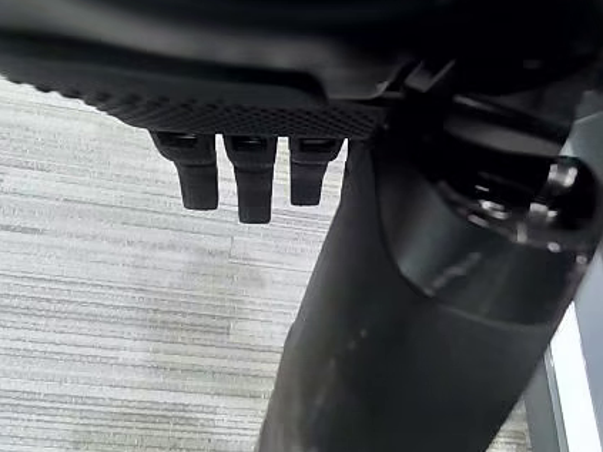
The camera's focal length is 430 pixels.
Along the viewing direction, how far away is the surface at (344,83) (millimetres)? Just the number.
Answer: 64
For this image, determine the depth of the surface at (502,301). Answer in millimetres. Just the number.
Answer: 63
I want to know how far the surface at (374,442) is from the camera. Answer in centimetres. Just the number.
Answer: 8.3
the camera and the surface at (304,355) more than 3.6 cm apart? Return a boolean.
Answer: true
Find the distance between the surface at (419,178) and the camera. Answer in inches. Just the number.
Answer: 2.5
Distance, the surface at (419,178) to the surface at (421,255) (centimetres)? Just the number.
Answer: 1.2
